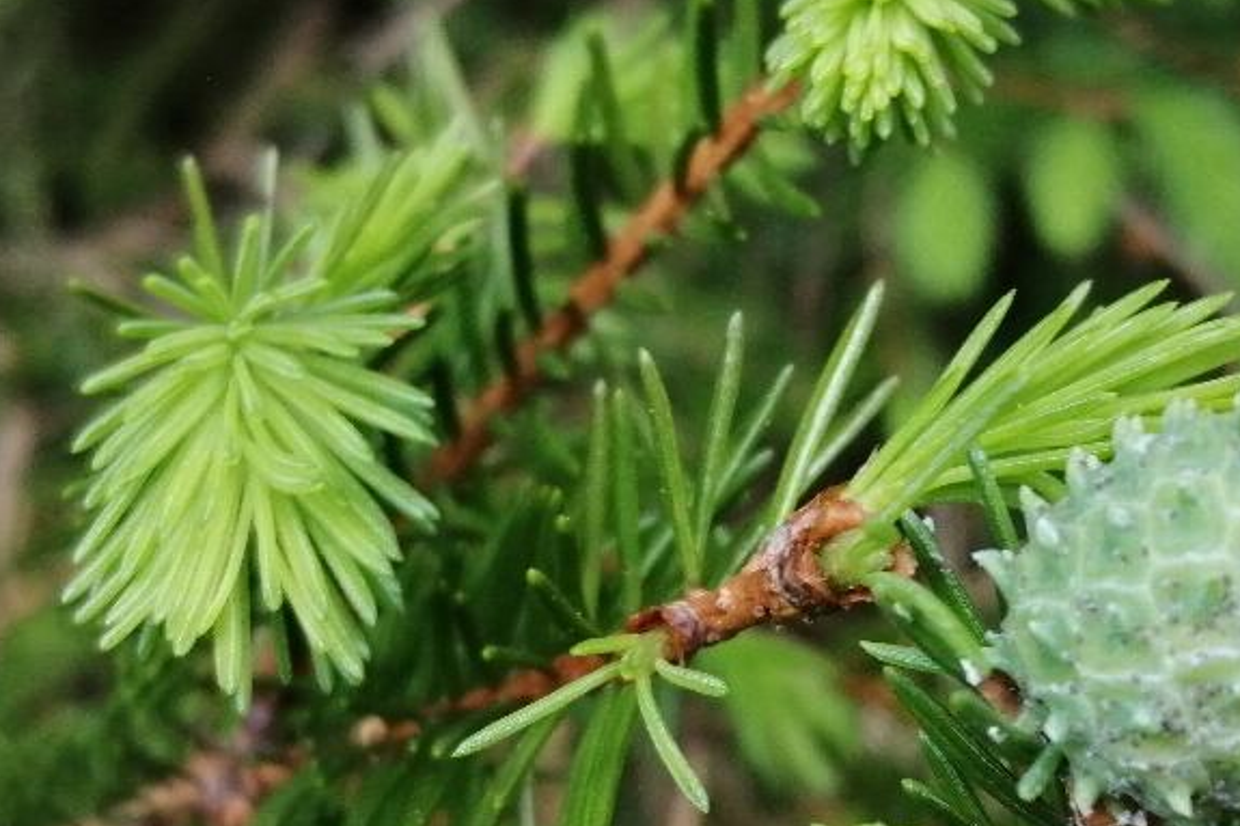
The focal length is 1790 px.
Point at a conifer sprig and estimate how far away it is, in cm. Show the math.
Location: (249, 458)
Edge pixels: (223, 686), (266, 225)
Size in pixels = sqrt((266 - 223)^2 + (686 - 225)^2) = 463 px
Actual size: about 2.5 cm
Depth = focal length * actual size / size in pixels = 1790 * 2.5 / 463 = 9.7 cm
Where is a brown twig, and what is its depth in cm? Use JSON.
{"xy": [686, 188], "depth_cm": 11.8}
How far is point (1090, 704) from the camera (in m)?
0.08
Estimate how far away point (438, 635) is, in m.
0.11
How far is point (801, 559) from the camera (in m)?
0.09
